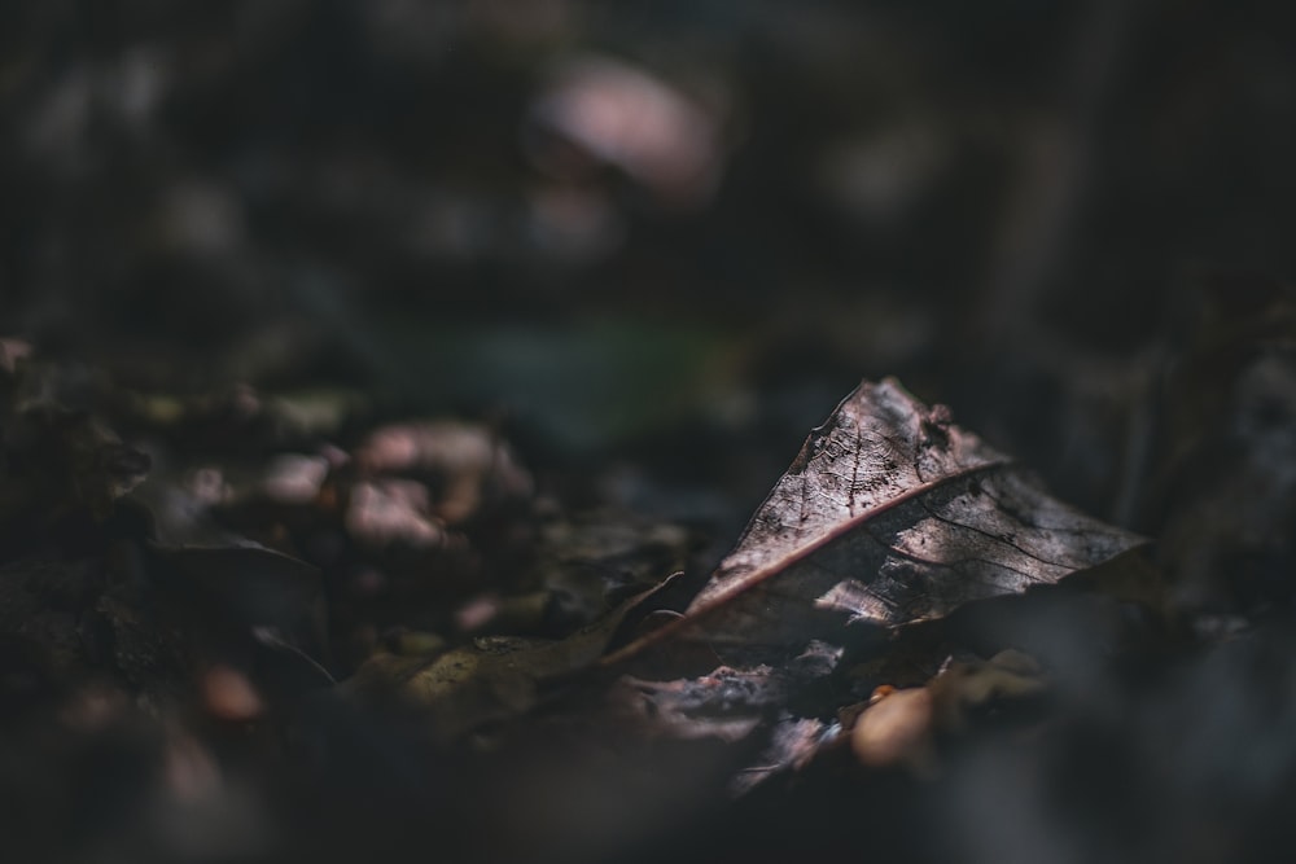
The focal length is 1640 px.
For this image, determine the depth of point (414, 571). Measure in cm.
24.9 centimeters.
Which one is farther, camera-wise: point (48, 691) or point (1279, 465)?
Point (1279, 465).
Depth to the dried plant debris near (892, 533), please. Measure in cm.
22.0 centimeters.
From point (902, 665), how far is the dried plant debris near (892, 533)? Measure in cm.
1.9 centimeters.
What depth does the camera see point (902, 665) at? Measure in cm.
21.1 centimeters.
